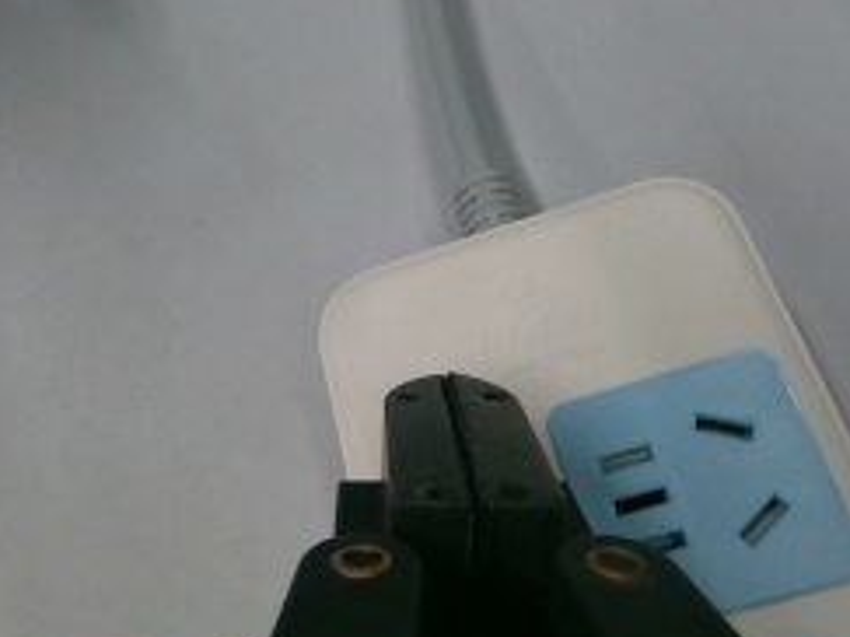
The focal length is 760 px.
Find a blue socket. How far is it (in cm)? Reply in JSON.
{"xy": [708, 477], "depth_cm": 10.5}
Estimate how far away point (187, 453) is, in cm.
15.8
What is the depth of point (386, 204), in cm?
16.7
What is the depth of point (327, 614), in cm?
6.2
